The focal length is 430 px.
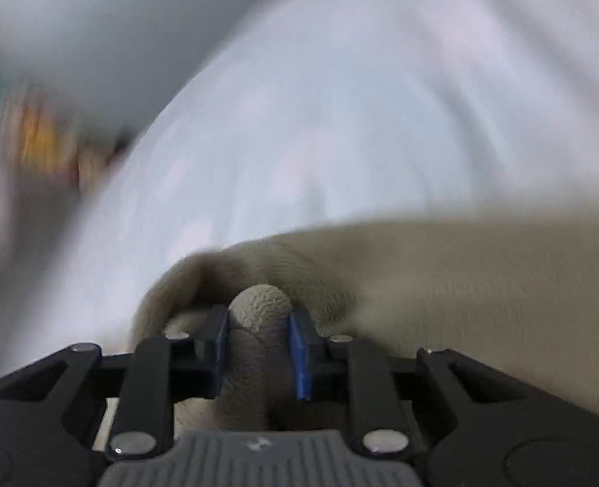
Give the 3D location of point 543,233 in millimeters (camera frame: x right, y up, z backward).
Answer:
(89, 2, -139)

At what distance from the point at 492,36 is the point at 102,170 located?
1840mm

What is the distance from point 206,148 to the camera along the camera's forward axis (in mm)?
505

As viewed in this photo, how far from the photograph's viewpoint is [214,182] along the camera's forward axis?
44.1 cm

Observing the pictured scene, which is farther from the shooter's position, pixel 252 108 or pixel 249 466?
pixel 252 108

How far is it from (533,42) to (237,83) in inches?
16.28

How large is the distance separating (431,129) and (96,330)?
0.47 meters

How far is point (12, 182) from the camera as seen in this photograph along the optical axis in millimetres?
1548

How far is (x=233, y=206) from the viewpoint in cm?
38.4

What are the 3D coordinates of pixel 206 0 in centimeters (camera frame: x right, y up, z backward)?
(-30.2, 81.1, -124.9)

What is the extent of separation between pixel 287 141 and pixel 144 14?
126.3 cm

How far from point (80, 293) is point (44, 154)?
1230 millimetres

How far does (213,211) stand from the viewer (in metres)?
0.41

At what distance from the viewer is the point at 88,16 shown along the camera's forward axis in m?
1.25

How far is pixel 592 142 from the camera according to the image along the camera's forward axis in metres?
0.16

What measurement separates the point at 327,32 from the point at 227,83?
0.21 meters

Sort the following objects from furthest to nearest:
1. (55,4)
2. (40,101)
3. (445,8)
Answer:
1. (40,101)
2. (55,4)
3. (445,8)

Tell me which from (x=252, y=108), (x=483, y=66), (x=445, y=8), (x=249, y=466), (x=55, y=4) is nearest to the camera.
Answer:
(x=249, y=466)

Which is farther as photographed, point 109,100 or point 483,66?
point 109,100

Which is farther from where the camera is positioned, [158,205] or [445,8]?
[158,205]

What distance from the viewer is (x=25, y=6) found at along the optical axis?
1.17 m

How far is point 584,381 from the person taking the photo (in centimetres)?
11.0

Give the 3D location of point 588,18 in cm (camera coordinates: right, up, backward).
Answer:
(17.4, 12.6, -18.3)
